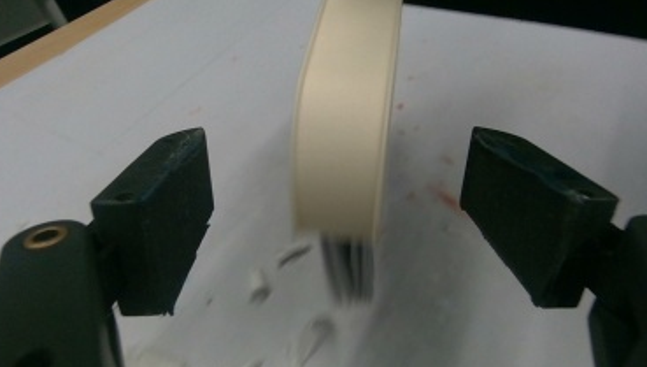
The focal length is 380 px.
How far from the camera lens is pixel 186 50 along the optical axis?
347 millimetres

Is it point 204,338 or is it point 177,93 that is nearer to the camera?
point 204,338

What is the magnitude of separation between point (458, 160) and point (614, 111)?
12.5 cm

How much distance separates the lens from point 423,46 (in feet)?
1.09

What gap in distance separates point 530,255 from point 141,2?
51.4cm

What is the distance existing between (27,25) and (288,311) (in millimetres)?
1638

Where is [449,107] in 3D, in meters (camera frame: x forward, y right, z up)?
(0.274, 0.091, 0.054)

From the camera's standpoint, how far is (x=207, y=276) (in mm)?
195

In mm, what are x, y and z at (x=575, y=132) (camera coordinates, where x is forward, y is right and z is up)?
(252, 167, 34)

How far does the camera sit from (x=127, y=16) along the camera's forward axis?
397mm

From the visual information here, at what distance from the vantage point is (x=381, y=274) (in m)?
0.19

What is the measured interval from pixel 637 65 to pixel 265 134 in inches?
11.57

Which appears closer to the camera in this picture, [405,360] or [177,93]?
[405,360]

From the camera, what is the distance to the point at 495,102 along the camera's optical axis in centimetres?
27.6

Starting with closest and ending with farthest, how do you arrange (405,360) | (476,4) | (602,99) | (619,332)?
(619,332), (405,360), (602,99), (476,4)

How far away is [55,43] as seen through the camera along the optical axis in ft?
1.30

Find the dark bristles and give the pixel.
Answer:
(349, 271)

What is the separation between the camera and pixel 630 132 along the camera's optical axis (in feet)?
0.82
